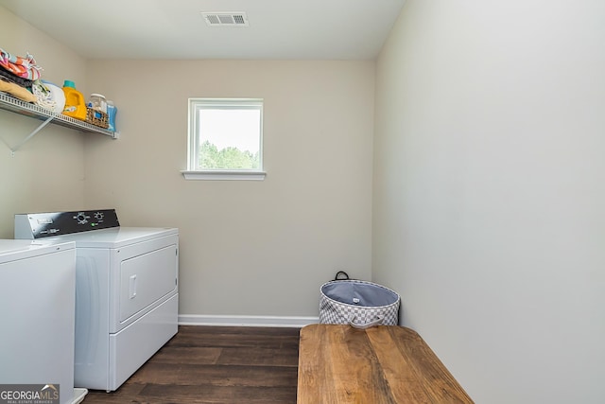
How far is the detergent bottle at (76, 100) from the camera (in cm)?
199.1
